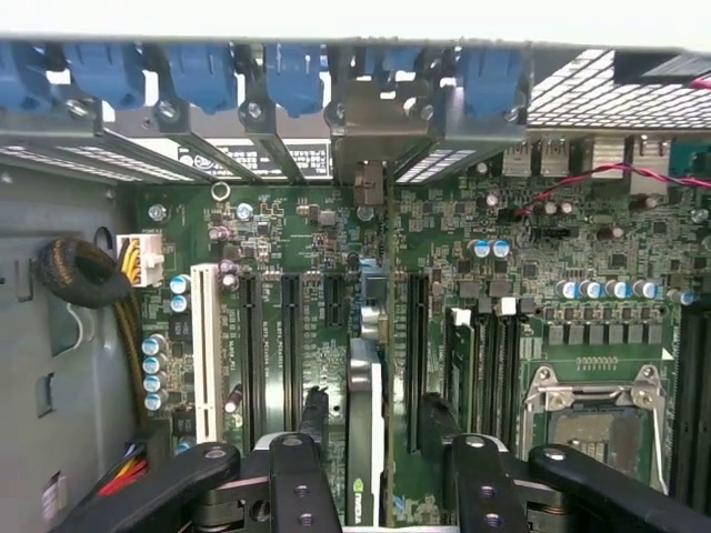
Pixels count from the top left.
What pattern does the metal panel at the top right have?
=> A grid of small holes
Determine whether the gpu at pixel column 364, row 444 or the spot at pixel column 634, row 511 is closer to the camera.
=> The spot at pixel column 634, row 511 is closest.
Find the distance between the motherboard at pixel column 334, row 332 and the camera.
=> Approximately 218 mm.
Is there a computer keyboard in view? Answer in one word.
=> No
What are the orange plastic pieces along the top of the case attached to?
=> They're blue, attached to the metal slot brackets
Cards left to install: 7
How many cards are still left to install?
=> There are 7 cards left to install.
